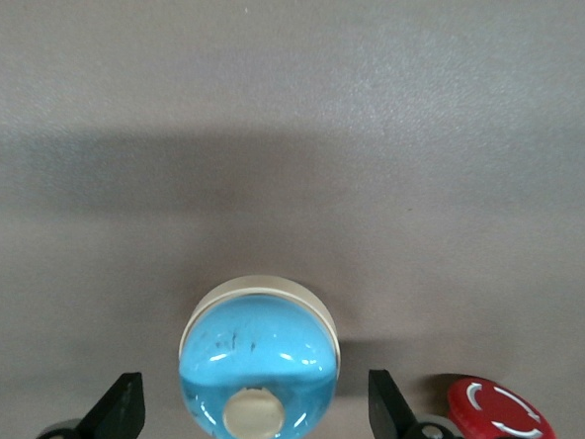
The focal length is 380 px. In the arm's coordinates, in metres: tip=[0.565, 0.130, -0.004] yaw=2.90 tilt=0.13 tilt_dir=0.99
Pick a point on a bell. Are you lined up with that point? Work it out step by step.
Bell: pixel (257, 371)
Going straight down, the gripper lands at: (255, 378)
Error right in the picture ~ 0.005 m
Error up in the picture ~ 0.026 m
Picture right, in the arm's axes = (cos(yaw), sin(yaw)) = (cos(2.90), sin(2.90)) = (-0.971, 0.239)
Picture up, in the arm's axes = (-sin(yaw), cos(yaw)) = (-0.239, -0.971)
Move = error right * picture right + error up * picture up = 0.005 * (-0.971, 0.239) + 0.026 * (-0.239, -0.971) = (-0.011, -0.024) m
Target = tip + move = (0.565, 0.130) + (-0.011, -0.024) = (0.554, 0.106) m
Length of the move = sqrt((-0.011)**2 + (-0.024)**2) = 0.026 m
Lined up (within 0.02 m)? 0.026 >= 0.02, so no
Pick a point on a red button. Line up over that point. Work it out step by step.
Red button: pixel (496, 409)
Going straight down, the gripper lands at: (255, 378)
Error right in the picture ~ 0.094 m
Error up in the picture ~ -0.002 m
Picture right, in the arm's axes = (cos(yaw), sin(yaw)) = (cos(2.90), sin(2.90)) = (-0.971, 0.239)
Picture up, in the arm's axes = (-sin(yaw), cos(yaw)) = (-0.239, -0.971)
Move = error right * picture right + error up * picture up = 0.094 * (-0.971, 0.239) + (-0.002) * (-0.239, -0.971) = (-0.091, 0.024) m
Target = tip + move = (0.565, 0.130) + (-0.091, 0.024) = (0.474, 0.154) m
Length of the move = sqrt((-0.091)**2 + 0.024**2) = 0.094 m
Lined up before the move (within 0.02 m)? 0.094 >= 0.02, so no
